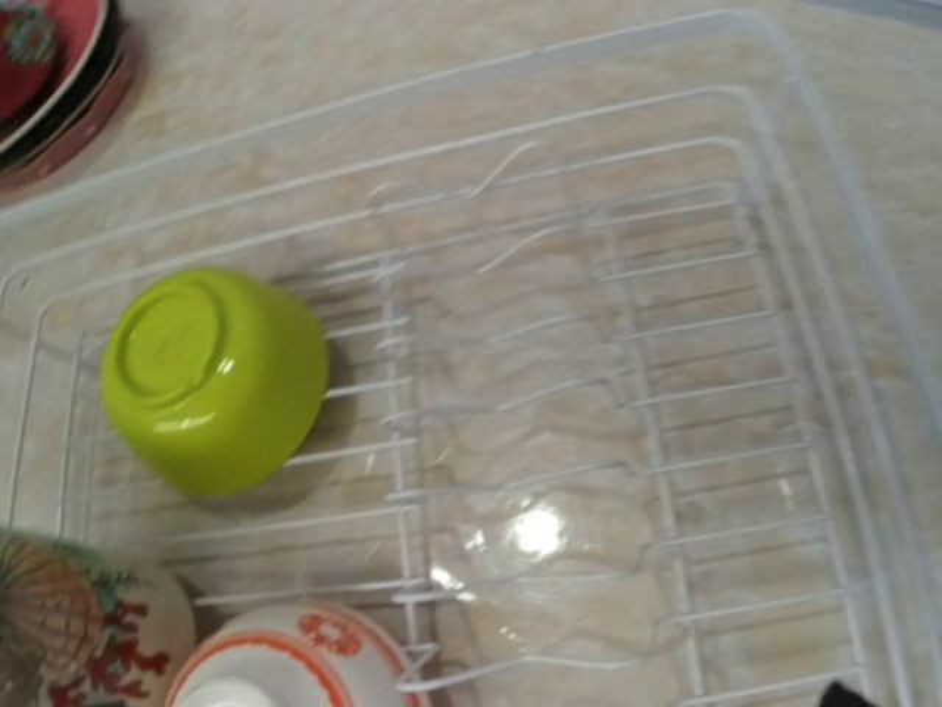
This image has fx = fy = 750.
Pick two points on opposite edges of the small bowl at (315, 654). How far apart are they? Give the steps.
Actual size ~ 8.2 cm
Opposite edges: (193, 654), (404, 654)
Size in the image = 404 - 193 = 211 px
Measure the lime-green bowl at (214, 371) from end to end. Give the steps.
Actual size ~ 10.1 cm
Opposite edges: (139, 297), (293, 452)
Size in the image = sqrt((293 - 139)**2 + (452 - 297)**2) = 218 px
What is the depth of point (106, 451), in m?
0.396
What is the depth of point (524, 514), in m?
0.327
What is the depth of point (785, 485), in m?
0.303
